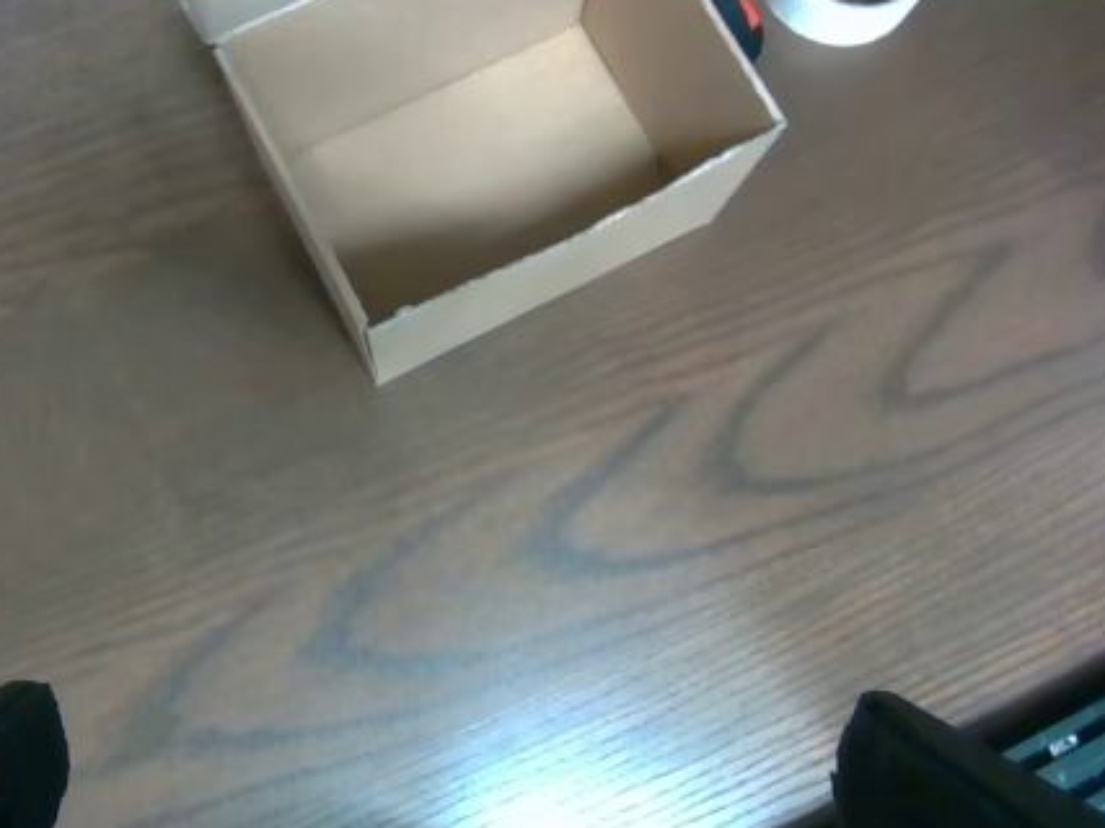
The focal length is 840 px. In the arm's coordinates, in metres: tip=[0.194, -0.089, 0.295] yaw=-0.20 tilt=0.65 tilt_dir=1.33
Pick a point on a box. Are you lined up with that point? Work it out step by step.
Box: at (511, 120)
Going straight down, the gripper lands at: (424, 630)
Offset right in the picture ≈ 0.042 m
Offset up in the picture ≈ 0.261 m
Picture right, in the arm's axes = (cos(yaw), sin(yaw)) = (cos(-0.20), sin(-0.20)) = (0.980, -0.199)
Picture up, in the arm's axes = (-sin(yaw), cos(yaw)) = (0.199, 0.980)
Move = offset right × picture right + offset up × picture up = 0.042 × (0.980, -0.199) + 0.261 × (0.199, 0.980) = (0.093, 0.247) m
Goal = tip + move = (0.194, -0.089) + (0.093, 0.247) = (0.287, 0.158) m
Length of the move = √(0.093² + 0.247²) = 0.264 m
Lined up (within 0.02 m)? 0.264 ≥ 0.02, so no
